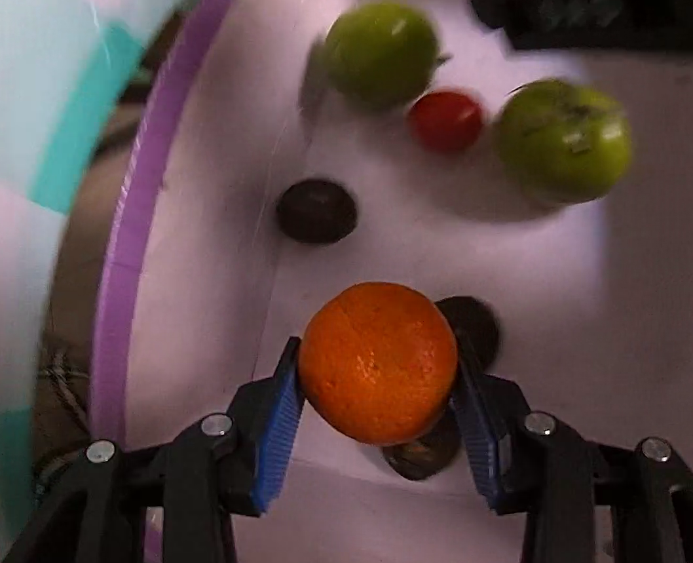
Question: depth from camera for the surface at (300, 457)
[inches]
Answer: ~7.5 inches

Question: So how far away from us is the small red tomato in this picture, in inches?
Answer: ~6.4 inches

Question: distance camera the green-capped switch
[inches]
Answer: not visible

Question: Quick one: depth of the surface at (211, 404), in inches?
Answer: ~6.7 inches

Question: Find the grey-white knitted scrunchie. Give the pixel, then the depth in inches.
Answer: not in view

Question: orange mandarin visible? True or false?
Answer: true

